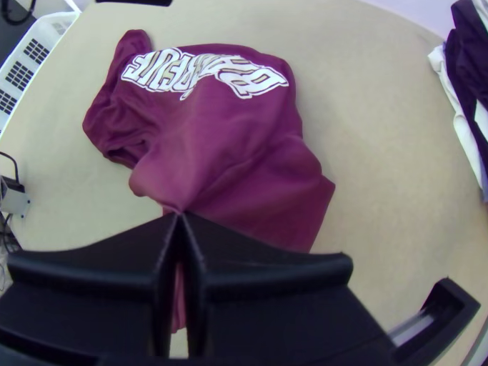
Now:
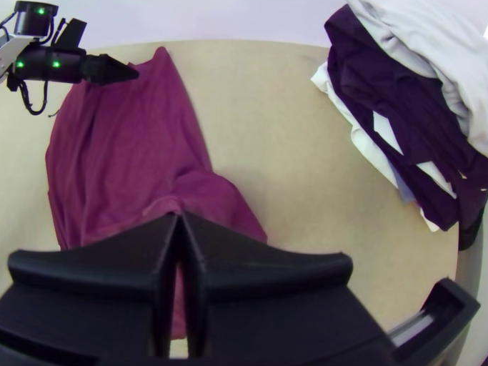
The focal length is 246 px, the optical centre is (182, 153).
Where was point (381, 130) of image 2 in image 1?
[480, 121]
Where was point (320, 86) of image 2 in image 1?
[434, 65]
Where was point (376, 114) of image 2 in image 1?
[479, 104]
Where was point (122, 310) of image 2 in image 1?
on the gripper
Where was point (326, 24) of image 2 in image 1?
[453, 6]
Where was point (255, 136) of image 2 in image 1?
[377, 88]
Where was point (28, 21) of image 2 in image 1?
out of view
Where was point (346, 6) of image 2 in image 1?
out of view
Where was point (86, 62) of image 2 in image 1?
out of view
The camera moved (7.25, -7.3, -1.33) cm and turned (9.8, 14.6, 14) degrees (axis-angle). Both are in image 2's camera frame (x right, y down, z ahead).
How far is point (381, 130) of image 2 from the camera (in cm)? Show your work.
In image 1: (480, 121)
Lens distortion: too large to triangulate
Depth by eye ≈ 25.0 cm
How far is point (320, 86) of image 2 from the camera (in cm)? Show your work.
In image 1: (434, 65)
Lens distortion: too large to triangulate
Depth by eye ≈ 33.2 cm
